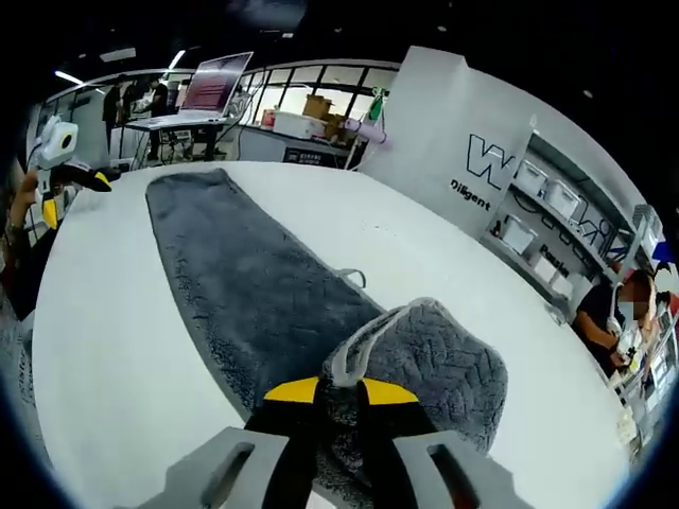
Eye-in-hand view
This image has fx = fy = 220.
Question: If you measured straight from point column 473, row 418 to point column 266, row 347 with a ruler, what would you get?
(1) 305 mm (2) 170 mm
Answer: 2

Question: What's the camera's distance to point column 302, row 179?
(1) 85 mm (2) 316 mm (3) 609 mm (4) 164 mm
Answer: 3

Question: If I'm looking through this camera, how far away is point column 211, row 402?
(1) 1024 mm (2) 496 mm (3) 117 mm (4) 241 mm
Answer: 3

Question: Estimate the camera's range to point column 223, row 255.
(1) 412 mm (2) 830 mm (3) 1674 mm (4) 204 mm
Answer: 4

